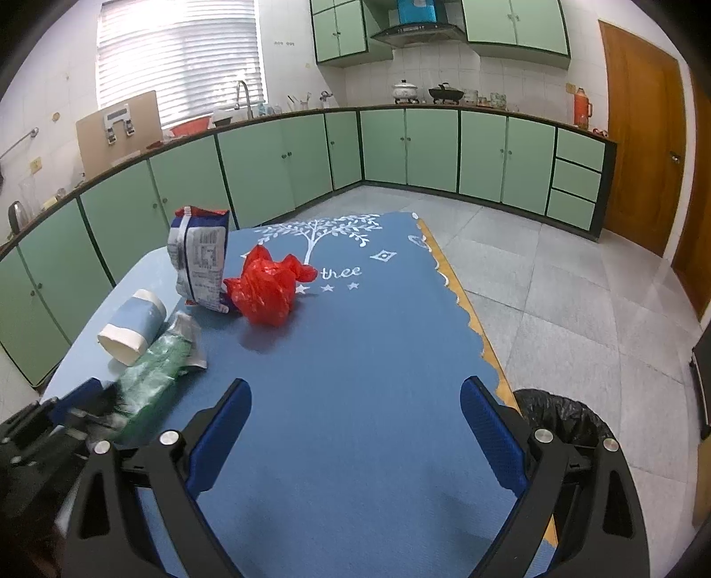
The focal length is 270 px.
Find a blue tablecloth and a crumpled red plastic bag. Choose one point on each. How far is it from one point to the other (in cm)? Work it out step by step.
Blue tablecloth: pixel (355, 355), depth ≈ 21.3 cm
Crumpled red plastic bag: pixel (266, 289), depth ≈ 21.1 cm
Gap across the image ≈ 8.9 cm
Depth gap = 21.3 − 21.1 = 0.2 cm
Distance = √(gap across the image² + depth gap²) = √(8.9² + 0.2²) = 8.9 cm
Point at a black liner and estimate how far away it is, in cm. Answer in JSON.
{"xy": [560, 418], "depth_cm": 32.6}
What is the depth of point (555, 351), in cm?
77.5
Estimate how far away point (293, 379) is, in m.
0.198
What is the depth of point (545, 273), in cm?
113.6
